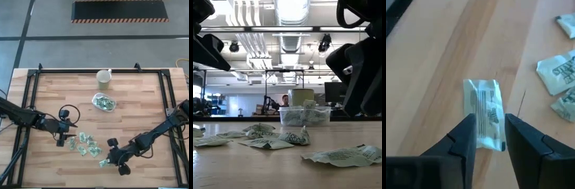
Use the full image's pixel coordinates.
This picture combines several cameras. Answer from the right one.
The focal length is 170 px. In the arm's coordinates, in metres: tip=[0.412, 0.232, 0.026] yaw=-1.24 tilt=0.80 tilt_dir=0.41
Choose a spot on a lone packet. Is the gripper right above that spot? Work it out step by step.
Lone packet: at (483, 113)
Where the gripper would land: (493, 132)
Gap right in the image ≈ -0.008 m
Gap up in the image ≈ 0.016 m
Image right, in the arm's axes = (cos(yaw), sin(yaw)) = (cos(-1.24), sin(-1.24)) = (0.325, -0.946)
Image up, in the arm's axes = (-sin(yaw), cos(yaw)) = (0.946, 0.325)
Move = gap right × image right + gap up × image up = -0.008 × (0.325, -0.946) + 0.016 × (0.946, 0.325) = (0.013, 0.013) m
New position = tip + move = (0.412, 0.232) + (0.013, 0.013) = (0.425, 0.245) m
Length of the move = √(0.013² + 0.013²) = 0.018 m
Lined up (within 0.02 m)? 0.018 < 0.02, so yes
